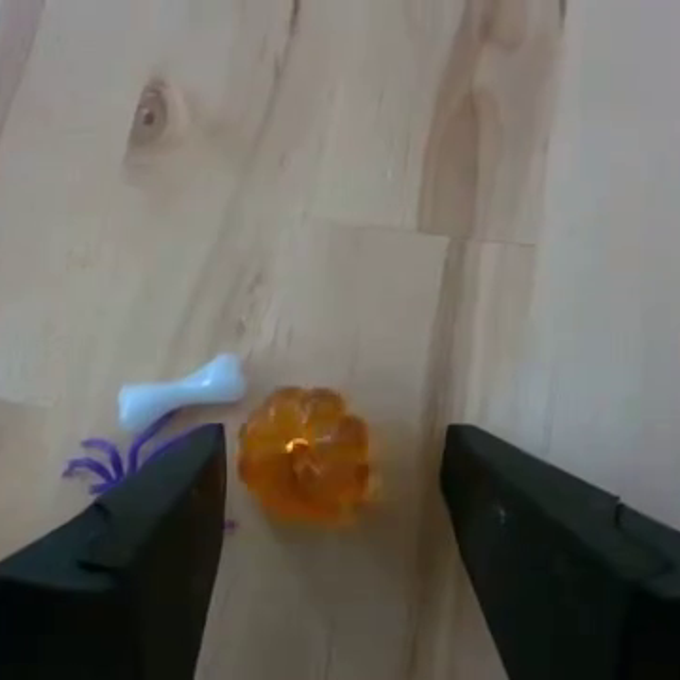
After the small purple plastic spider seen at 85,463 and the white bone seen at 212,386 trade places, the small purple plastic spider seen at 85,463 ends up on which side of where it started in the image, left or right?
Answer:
right
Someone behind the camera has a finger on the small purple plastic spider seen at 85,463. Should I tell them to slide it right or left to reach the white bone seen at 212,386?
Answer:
right
